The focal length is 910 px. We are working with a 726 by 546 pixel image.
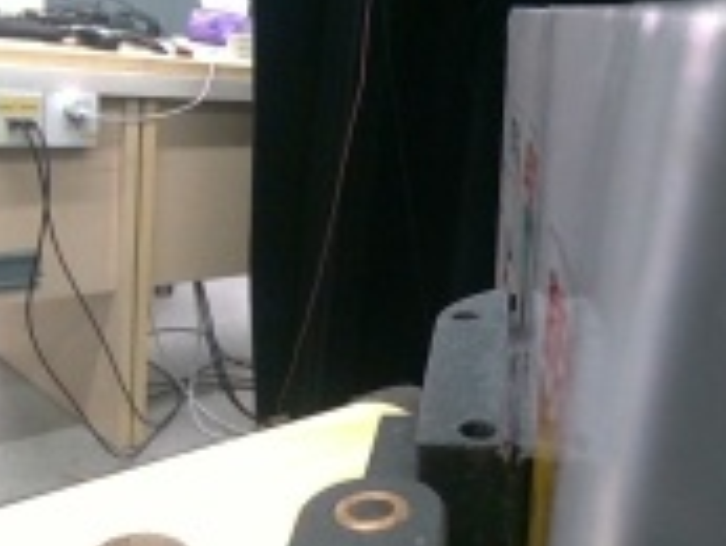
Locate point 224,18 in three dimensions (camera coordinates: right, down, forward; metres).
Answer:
(-0.305, -0.579, 2.186)

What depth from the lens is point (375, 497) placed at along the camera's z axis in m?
0.080

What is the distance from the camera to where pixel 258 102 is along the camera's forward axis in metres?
1.502

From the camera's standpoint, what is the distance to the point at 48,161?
1.576 meters

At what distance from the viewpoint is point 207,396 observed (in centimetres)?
210.5

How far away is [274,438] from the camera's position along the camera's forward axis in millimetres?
634

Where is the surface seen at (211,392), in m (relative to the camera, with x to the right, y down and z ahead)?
(-0.331, 0.272, 2.119)

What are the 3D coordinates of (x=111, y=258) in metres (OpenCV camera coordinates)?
(-0.437, -0.023, 1.709)

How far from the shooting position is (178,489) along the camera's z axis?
1.842ft

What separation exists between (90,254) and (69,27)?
42.3 centimetres

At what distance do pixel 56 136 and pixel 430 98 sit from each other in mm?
610

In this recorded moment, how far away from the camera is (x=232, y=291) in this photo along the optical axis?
2198 mm

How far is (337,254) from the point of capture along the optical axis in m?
1.602

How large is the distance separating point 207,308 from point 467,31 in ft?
2.838

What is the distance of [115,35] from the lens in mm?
1766

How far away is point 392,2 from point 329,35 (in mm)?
117

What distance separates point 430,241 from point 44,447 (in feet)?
2.737

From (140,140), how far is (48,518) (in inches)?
48.09
